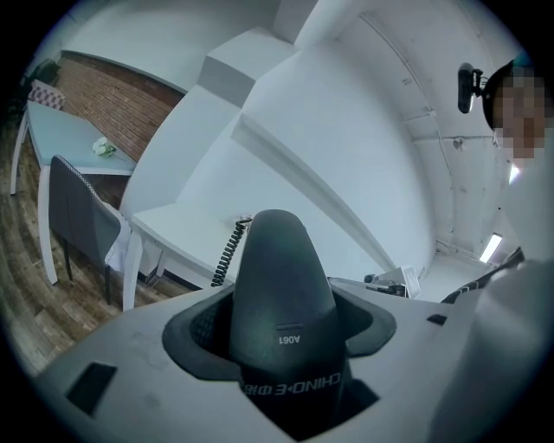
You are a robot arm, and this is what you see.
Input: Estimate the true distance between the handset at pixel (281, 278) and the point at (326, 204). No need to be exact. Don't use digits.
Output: one hundred twenty-one centimetres
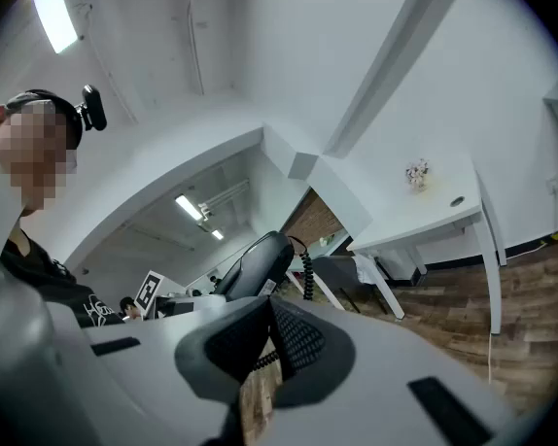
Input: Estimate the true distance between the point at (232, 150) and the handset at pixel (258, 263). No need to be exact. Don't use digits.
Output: one hundred fifty-two centimetres
